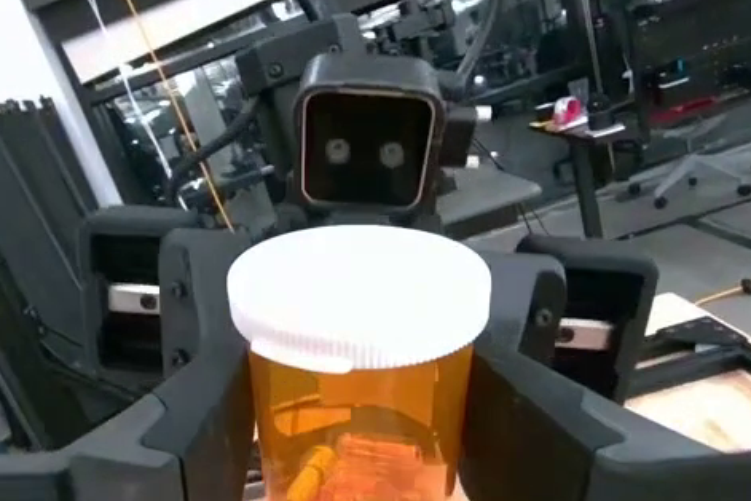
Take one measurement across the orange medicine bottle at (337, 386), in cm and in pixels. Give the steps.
Physical size ≈ 3.6 cm
Endpoints: (252, 386), (466, 386)
Apparent size = 466 − 252 = 214 px
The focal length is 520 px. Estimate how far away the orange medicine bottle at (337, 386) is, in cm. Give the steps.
Distance = focal length × physical size / apparent size = 520 × 3.6 / 214 = 8.7 cm
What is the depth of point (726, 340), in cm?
56.2
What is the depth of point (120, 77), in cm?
350.4
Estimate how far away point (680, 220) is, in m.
2.849
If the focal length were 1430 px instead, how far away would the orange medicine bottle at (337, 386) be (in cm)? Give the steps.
Distance = focal length × physical size / apparent size = 1430 × 3.6 / 214 = 24.1 cm
